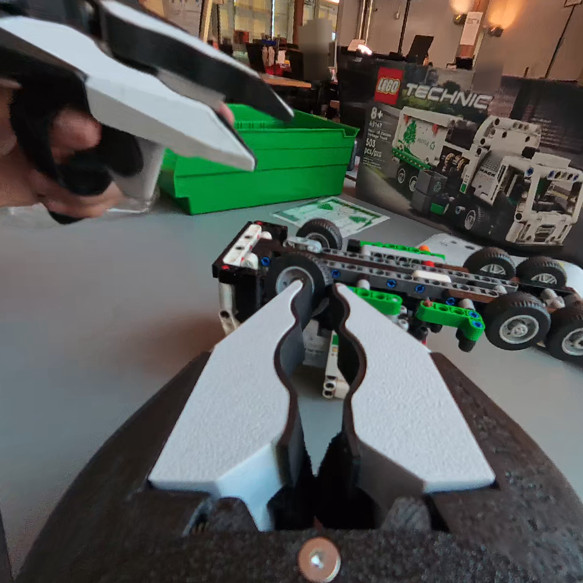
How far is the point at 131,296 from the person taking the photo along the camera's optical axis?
12.29 inches

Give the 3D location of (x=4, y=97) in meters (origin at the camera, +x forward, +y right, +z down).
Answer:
(0.176, -0.126, -0.085)

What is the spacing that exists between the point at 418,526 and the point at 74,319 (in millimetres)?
295

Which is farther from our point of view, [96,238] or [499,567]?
[96,238]

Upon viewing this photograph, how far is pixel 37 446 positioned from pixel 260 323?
0.538 ft

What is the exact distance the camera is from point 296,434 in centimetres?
7.5

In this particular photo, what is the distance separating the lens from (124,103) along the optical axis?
0.145 metres

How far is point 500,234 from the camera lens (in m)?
0.442

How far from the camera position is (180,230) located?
1.426ft

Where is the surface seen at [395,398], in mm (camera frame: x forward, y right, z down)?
(77, 25, 25)

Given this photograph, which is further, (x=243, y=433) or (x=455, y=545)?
(x=243, y=433)

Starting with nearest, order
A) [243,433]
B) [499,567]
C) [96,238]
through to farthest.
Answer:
[499,567] → [243,433] → [96,238]

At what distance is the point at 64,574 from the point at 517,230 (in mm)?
511

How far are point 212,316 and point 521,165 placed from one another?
399 mm

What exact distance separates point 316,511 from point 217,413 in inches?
4.96

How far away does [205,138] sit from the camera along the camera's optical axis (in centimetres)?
15.2

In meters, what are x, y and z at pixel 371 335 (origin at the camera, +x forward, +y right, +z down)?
(0.099, 0.024, 0.013)

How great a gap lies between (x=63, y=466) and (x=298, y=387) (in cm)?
13.3

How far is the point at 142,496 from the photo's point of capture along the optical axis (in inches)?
2.42

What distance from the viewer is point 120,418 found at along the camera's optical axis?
206 mm

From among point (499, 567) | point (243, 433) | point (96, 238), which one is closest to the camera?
point (499, 567)

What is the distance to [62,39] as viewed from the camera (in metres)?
0.154
